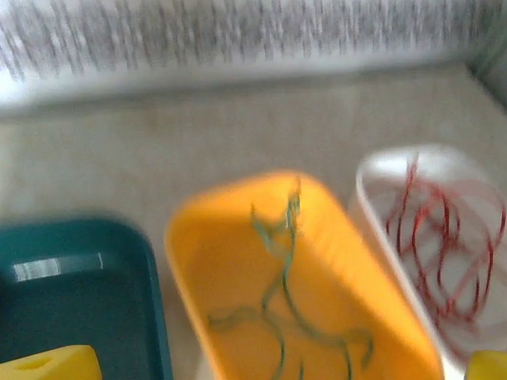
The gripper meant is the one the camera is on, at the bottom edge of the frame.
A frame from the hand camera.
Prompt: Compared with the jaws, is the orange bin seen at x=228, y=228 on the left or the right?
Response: Left.

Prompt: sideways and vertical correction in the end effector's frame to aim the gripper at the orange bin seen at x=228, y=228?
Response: Left by 2.1 inches, then down by 3.5 inches.

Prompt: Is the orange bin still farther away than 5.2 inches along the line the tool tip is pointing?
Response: Yes.

